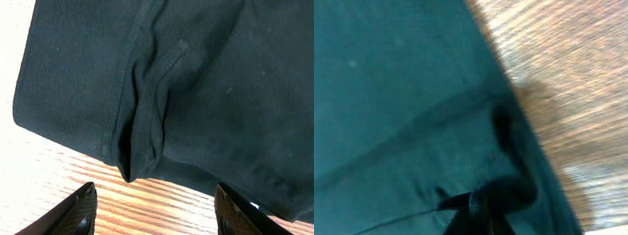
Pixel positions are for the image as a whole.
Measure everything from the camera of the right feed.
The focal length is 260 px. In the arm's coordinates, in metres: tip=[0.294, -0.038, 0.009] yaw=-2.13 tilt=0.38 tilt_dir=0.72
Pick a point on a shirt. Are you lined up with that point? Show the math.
Shirt: pixel (347, 101)
Where the gripper would land: (495, 187)
Offset right in the picture ≈ -0.083 m
Offset up in the picture ≈ 0.032 m
Picture right, in the arm's axes = (cos(yaw), sin(yaw)) = (cos(-2.13), sin(-2.13)) = (-0.531, -0.848)
Picture up, in the arm's axes = (-sin(yaw), cos(yaw)) = (0.848, -0.531)
Move = offset right × picture right + offset up × picture up = -0.083 × (-0.531, -0.848) + 0.032 × (0.848, -0.531) = (0.071, 0.053) m
Goal = tip + move = (0.294, -0.038) + (0.071, 0.053) = (0.365, 0.015) m
Length of the move = √(0.071² + 0.053²) = 0.089 m
Lined up (within 0.02 m)? 0.089 ≥ 0.02, so no
